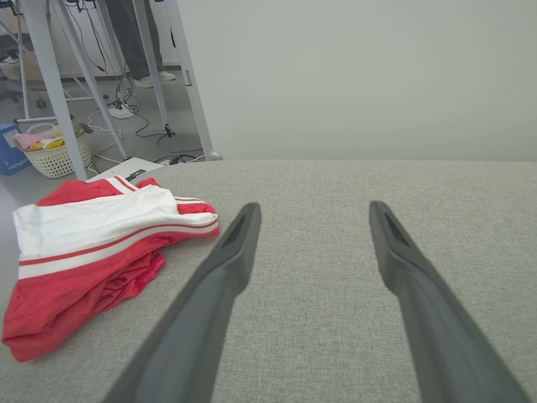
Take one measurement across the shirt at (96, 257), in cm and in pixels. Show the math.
Real size: about 11.6 cm
Edges: (53, 193), (124, 299)
Apparent size = sqrt((124 - 53)^2 + (299 - 193)^2) = 128 px
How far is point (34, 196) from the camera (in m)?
0.973
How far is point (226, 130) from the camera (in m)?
0.666
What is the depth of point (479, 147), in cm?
60.1
